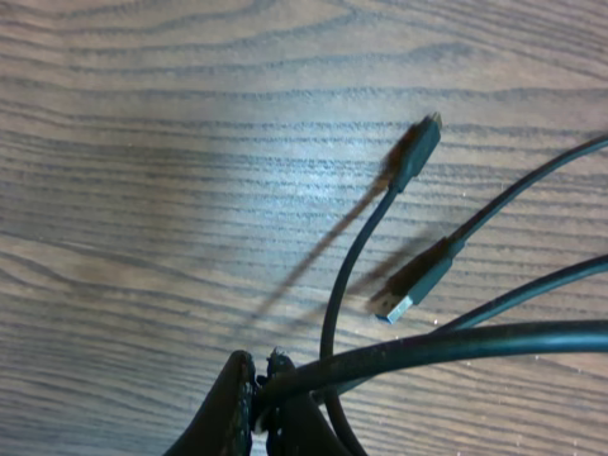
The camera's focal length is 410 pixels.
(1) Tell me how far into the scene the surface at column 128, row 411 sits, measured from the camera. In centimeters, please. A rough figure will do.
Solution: 16 cm
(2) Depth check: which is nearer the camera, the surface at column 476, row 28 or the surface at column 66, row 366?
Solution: the surface at column 66, row 366
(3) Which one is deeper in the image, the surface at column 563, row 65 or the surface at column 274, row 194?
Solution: the surface at column 563, row 65
